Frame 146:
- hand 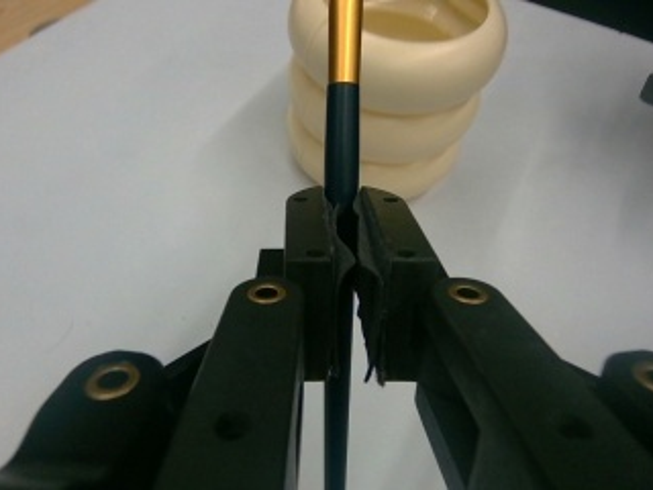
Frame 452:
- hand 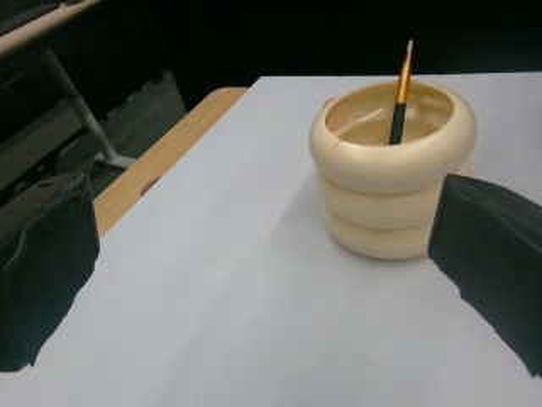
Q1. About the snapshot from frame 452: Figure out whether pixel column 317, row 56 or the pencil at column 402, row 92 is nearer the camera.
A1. Checking the pencil at column 402, row 92 against pixel column 317, row 56, the one with less depth is the pencil at column 402, row 92.

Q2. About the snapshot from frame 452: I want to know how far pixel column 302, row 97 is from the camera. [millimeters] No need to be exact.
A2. The range from the camera to pixel column 302, row 97 is 503 millimetres.

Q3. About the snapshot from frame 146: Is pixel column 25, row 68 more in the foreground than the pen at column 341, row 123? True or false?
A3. false

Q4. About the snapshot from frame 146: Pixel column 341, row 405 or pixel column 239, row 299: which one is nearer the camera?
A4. For pixel column 341, row 405 versus pixel column 239, row 299, closer to the camera is pixel column 239, row 299.

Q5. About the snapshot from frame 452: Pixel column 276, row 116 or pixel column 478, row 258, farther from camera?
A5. Out of pixel column 276, row 116 and pixel column 478, row 258, the one further from the camera is pixel column 276, row 116.

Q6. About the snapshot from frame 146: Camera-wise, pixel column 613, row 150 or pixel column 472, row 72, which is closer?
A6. Of pixel column 472, row 72 and pixel column 613, row 150, the one nearer the lens is pixel column 472, row 72.

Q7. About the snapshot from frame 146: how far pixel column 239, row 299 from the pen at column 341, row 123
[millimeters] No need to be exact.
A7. distance from pixel column 239, row 299 to the pen at column 341, row 123 is roughly 56 millimetres

